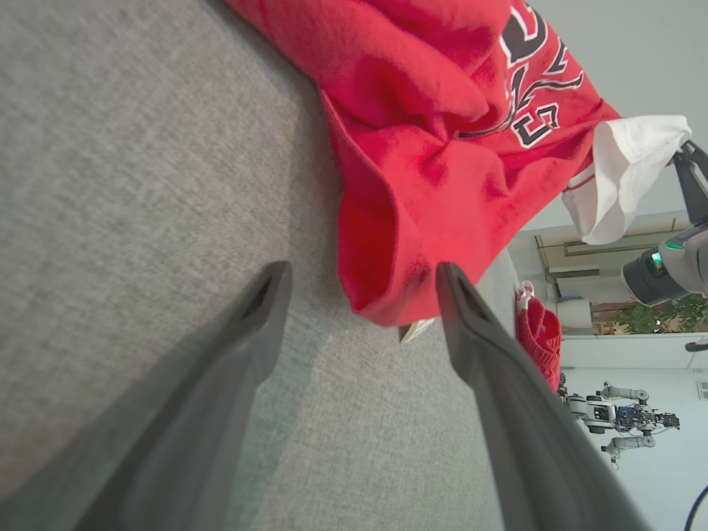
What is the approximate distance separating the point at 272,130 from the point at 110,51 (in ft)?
0.13

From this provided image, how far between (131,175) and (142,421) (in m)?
0.05

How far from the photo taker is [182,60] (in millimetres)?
74

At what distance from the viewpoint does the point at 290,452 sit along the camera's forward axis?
98 mm

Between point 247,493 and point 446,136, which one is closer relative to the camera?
point 247,493

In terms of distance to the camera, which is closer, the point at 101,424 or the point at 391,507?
the point at 101,424

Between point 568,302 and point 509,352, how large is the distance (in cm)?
536.5

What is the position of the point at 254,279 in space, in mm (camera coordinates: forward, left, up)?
(89, 24, -3)

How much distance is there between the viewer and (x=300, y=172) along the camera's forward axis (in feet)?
0.34

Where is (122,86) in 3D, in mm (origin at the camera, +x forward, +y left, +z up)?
(64, 43, 33)

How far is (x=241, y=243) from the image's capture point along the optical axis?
0.09 meters

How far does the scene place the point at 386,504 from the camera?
0.14 meters

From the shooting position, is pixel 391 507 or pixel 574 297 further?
pixel 574 297

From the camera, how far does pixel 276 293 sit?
0.09 m

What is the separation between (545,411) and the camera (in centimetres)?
6.6

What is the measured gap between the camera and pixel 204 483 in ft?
0.19

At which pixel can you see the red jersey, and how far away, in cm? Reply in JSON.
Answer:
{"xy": [439, 147], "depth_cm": 13.0}

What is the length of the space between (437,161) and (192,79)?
0.08m
